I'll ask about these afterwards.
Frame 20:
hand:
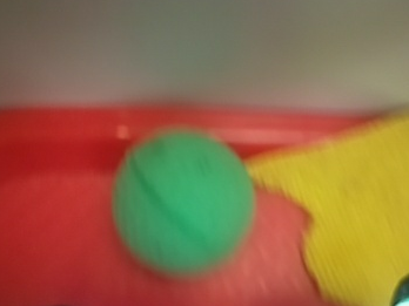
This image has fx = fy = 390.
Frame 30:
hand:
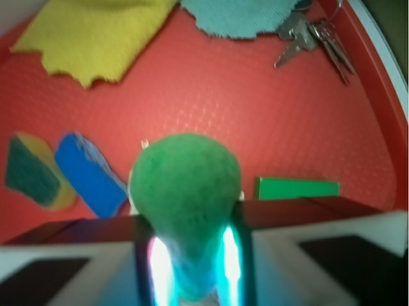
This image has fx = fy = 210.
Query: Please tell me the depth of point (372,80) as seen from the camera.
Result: 6.5 inches
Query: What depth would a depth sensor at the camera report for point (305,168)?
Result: 6.7 inches
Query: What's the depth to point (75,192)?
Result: 6.7 inches
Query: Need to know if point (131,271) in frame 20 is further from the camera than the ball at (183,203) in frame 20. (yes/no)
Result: yes
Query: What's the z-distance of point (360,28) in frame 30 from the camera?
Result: 6.4 inches
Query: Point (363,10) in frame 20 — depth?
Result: 3.5 inches
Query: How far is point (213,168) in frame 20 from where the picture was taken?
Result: 4.0 inches
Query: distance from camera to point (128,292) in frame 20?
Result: 4.8 inches
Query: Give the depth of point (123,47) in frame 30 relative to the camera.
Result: 6.6 inches
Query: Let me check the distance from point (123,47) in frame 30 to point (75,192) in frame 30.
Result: 4.9 inches
